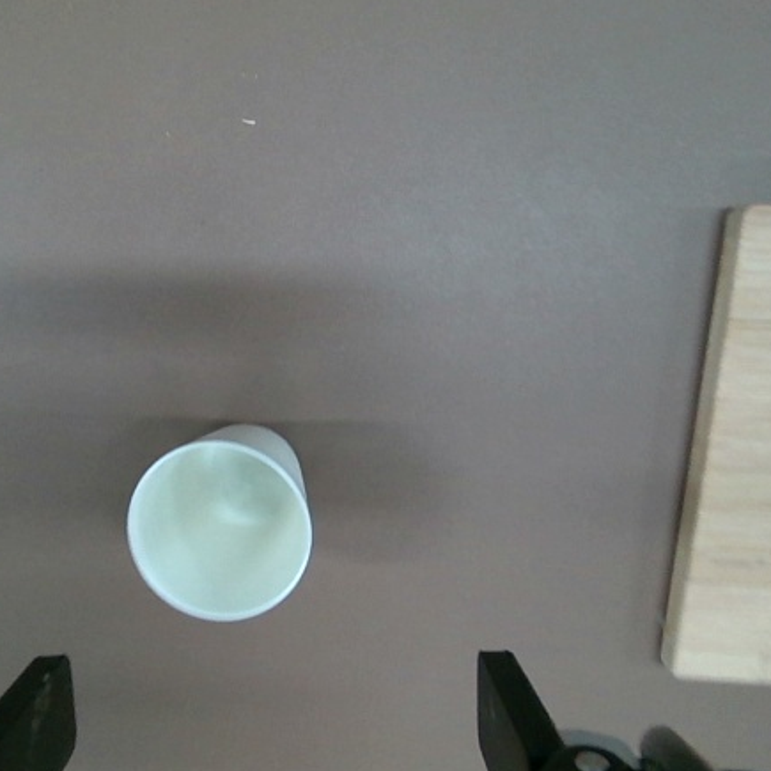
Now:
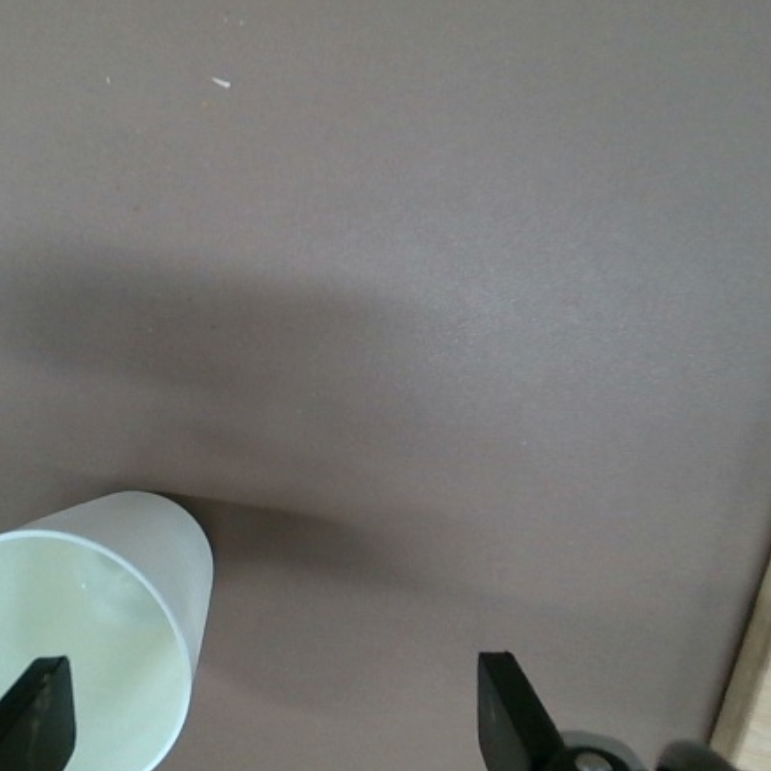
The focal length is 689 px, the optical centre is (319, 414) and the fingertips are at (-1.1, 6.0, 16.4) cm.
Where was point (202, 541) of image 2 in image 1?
[290, 451]
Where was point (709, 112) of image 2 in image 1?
[600, 78]
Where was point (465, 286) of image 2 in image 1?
[447, 236]
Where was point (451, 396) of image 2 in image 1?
[448, 319]
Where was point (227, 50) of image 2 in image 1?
[249, 97]
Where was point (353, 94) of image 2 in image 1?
[344, 113]
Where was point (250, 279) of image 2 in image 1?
[292, 259]
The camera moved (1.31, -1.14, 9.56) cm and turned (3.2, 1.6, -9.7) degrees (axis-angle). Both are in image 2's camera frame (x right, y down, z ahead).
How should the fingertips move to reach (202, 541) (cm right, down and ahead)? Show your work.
Same point in image 1: (290, 451)
Lens distortion: small
Corrected for the turn = (290, 451) rotated by (-3.2, -1.6, 9.7) degrees = (261, 483)
Shift in x = 261 - 202 = 59 px
Pixels from centre = 261 - 319 = -58 px
Depth = (focal length · move right - pixels from centre · move ahead) / shift = (689 · 1.31 - (-58) · 9.56) / 59 = (902.59 - (-554.48)) / 59 = 1457.07 / 59 = 24.7 cm
Right of the camera = (x - centre x) · depth / focal length = (202 - 319) · 24.7 / 689 = -4.2 cm
Down from the camera = (y - centre y) · depth / focal length = (541 - 414) · 24.7 / 689 = 4.6 cm
From the fingertips = (right, down, depth) - fingertips = (-4.2, 4.6, 24.7) - (-1.1, 6.0, 16.4) = (-3.1, -1.4, 8.3) cm
If I closed now, would that point be between the fingertips? no
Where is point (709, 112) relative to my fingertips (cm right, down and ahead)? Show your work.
Same point in image 1: (600, 78)
Lens distortion: small
Corrected for the turn = (600, 78) rotated by (-3.2, -1.6, 9.7) degrees = (619, 176)
Shift in x = 619 - 709 = -90 px
Pixels from centre = 619 - 319 = 300 px
Depth = (focal length · move right - pixels from centre · move ahead) / shift = (689 · 1.31 - 300 · 9.56) / (-90) = (902.59 - 2868) / (-90) = -1965.41 / (-90) = 21.8 cm
Right of the camera ≈ 12.5 cm
Down from the camera ≈ -9.7 cm
From the fingertips = (right, down, depth) - fingertips = (12.5, -9.7, 21.8) - (-1.1, 6.0, 16.4) = (13.6, -15.7, 5.4) cm
If I closed now, would that point be between the fingertips? no
